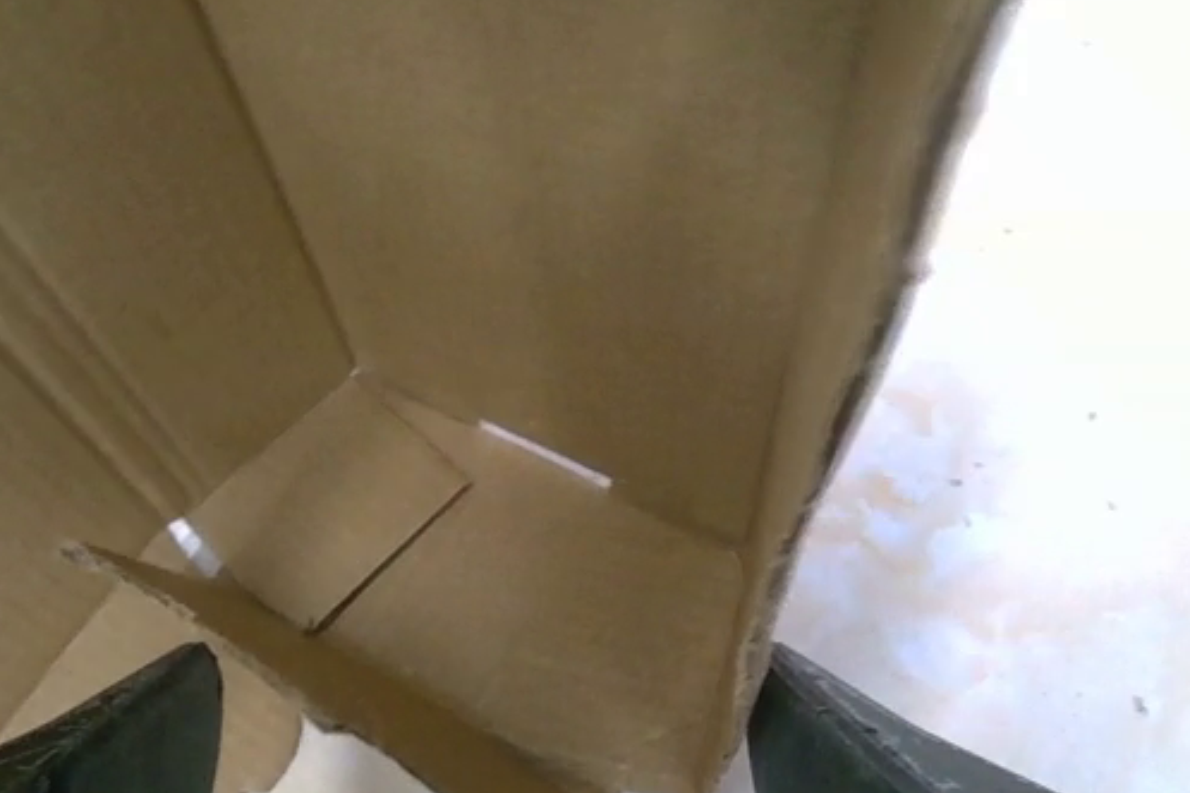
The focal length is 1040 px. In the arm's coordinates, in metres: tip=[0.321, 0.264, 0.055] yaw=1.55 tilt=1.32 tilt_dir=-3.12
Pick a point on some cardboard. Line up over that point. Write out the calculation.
Cardboard: at (365, 255)
Going straight down, the gripper lands at: (515, 724)
Offset right in the picture ≈ -0.017 m
Offset up in the picture ≈ 0.064 m
Picture right, in the arm's axes = (cos(yaw), sin(yaw)) = (cos(1.55), sin(1.55)) = (0.021, 1.000)
Picture up, in the arm's axes = (-sin(yaw), cos(yaw)) = (-1.000, 0.021)
Move = offset right × picture right + offset up × picture up = -0.017 × (0.021, 1.000) + 0.064 × (-1.000, 0.021) = (-0.064, -0.016) m
New position = tip + move = (0.321, 0.264) + (-0.064, -0.016) = (0.257, 0.248) m
Distance to move = √((-0.064)² + (-0.016)²) = 0.066 m
Lined up to begin with (within 0.02 m)? 0.066 ≥ 0.02, so no
